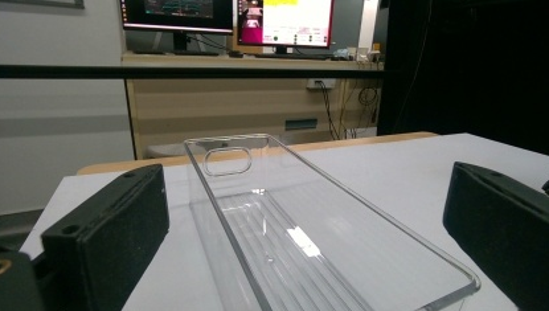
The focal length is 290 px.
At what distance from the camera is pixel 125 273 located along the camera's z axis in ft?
0.22

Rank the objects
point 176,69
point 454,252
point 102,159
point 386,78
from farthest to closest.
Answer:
point 386,78 → point 102,159 → point 176,69 → point 454,252

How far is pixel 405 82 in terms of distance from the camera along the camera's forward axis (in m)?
1.46

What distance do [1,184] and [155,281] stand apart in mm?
1435

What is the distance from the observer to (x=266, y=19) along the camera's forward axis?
1776 mm

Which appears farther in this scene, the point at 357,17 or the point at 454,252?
the point at 357,17

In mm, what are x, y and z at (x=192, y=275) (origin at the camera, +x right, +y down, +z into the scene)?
(-66, 96, 229)

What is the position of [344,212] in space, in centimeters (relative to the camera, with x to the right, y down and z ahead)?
(5.3, 4.3, 21.6)

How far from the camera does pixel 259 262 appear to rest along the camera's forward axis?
0.24 metres

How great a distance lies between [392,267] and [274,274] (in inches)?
3.60

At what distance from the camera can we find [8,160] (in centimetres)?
117.8

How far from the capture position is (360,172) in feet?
1.43

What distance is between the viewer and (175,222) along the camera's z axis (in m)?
0.29

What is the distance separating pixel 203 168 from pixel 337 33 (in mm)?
2730

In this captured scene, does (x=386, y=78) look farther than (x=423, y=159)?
Yes

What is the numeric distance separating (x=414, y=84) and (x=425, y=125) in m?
0.24

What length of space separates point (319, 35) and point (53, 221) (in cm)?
186.7

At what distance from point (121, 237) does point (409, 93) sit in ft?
5.28

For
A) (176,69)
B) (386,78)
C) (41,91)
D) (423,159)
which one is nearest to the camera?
(423,159)

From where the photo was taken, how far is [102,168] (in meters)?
0.46

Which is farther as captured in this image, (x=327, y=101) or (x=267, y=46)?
(x=267, y=46)

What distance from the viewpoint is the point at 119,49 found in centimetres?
120.7

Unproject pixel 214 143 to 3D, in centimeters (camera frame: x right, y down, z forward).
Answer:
(-6.5, -1.3, 31.7)
